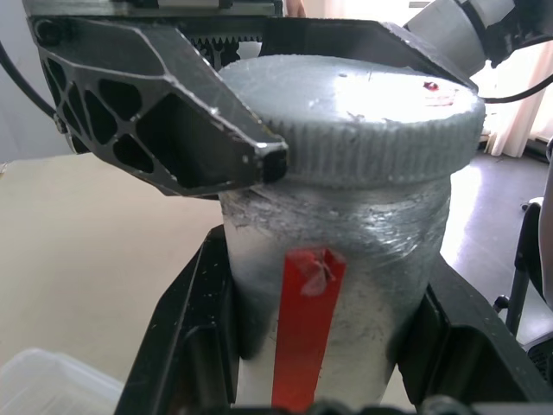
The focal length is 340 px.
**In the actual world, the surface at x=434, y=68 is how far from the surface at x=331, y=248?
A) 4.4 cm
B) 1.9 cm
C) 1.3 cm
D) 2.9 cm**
A) 4.4 cm

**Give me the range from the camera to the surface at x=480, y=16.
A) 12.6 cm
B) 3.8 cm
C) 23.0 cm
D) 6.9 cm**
C) 23.0 cm

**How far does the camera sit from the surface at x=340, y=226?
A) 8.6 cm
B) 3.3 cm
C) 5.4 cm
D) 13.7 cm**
C) 5.4 cm

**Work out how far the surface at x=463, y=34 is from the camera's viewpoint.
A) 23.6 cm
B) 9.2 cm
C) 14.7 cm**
A) 23.6 cm

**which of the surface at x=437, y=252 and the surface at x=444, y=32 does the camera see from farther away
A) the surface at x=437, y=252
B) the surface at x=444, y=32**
B) the surface at x=444, y=32

